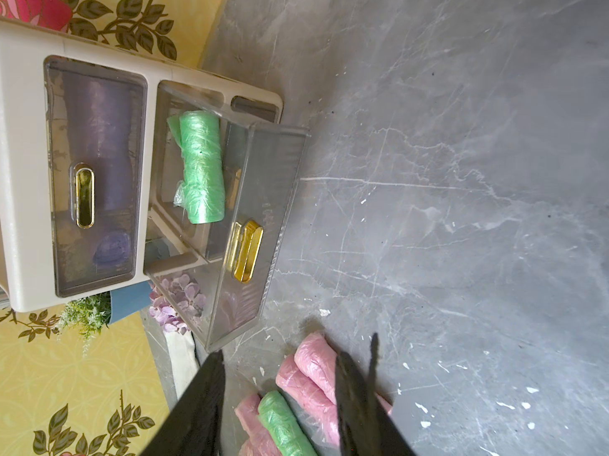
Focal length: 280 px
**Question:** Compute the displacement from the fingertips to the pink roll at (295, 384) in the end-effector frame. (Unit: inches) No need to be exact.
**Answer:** 1 in to the right, 9 in down, 6 in forward.

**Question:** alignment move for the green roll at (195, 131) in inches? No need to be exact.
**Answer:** 3 in to the left, 1 in up.

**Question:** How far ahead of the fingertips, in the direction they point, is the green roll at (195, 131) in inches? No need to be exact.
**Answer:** 8 in.

